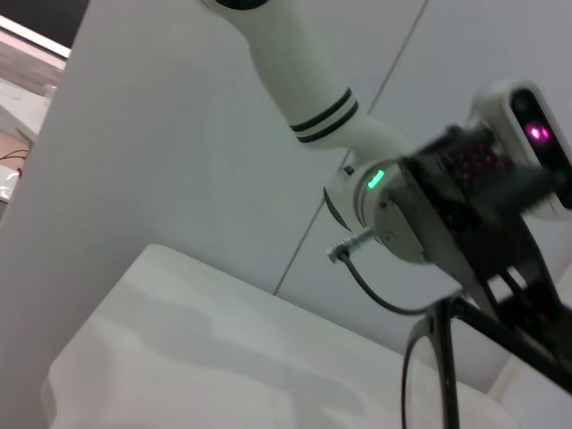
- how far between the surface at column 163, row 227 and the surface at column 42, row 111
No need to be exact.
- 599 mm.
- Estimate the distance that separates the surface at column 83, row 266 and the surface at column 118, row 126. No need to be exact.
- 206 mm.
- Camera distance of the surface at column 109, row 62? No need to be exact.
- 720 mm.
